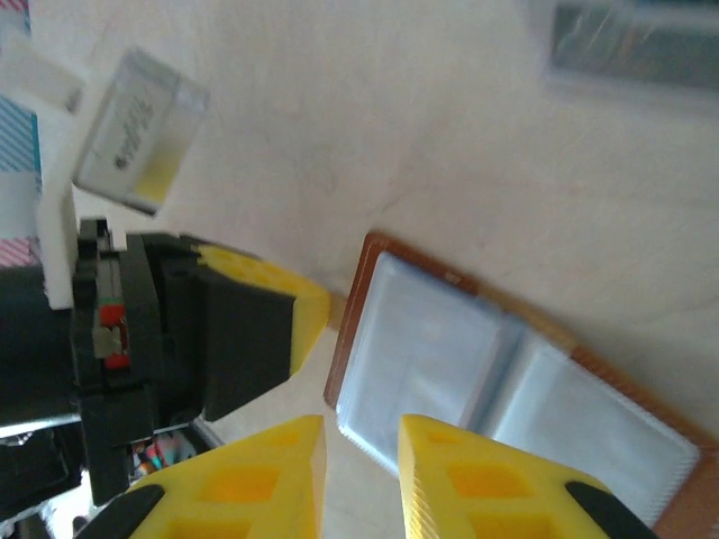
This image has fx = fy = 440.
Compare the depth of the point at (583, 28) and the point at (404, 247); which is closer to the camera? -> The point at (583, 28)
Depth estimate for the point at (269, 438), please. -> About 0.079 m
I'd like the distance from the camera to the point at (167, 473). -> About 0.067 m
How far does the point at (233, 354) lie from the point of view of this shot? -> About 0.163 m
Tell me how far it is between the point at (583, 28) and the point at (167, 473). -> About 0.165 m
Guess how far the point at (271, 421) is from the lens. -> About 0.292 m
